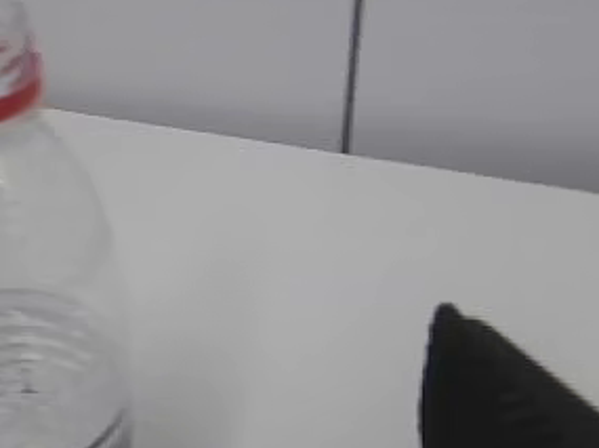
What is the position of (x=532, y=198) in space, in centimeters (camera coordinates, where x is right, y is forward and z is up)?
(11.9, 55.8, 1.4)

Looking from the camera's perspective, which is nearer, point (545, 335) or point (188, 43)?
point (545, 335)

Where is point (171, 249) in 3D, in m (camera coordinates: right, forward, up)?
(-0.062, 0.501, -0.013)

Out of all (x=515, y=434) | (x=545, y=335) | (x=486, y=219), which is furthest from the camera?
(x=486, y=219)

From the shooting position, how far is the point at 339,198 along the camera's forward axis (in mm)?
546

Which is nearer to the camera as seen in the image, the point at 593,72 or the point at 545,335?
the point at 545,335

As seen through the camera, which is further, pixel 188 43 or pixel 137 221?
pixel 188 43

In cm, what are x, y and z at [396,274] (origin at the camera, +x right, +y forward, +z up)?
(4.5, 49.9, -2.3)

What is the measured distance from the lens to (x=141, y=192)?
537 millimetres

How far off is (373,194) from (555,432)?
1.500 feet

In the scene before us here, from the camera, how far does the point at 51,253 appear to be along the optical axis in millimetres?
215

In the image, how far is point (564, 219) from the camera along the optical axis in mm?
544

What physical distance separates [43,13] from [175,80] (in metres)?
0.09

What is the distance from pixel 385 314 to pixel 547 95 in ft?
0.54

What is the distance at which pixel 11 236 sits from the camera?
0.21 m

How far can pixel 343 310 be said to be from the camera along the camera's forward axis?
0.48 metres

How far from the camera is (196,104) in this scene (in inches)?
23.48

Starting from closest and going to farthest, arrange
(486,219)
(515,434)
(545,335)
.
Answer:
(515,434) → (545,335) → (486,219)

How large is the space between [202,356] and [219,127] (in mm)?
194

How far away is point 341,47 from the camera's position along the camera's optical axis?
55.8cm

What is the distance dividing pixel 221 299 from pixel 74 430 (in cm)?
24.0

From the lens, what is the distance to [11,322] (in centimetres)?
21.5

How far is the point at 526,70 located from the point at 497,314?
142 mm
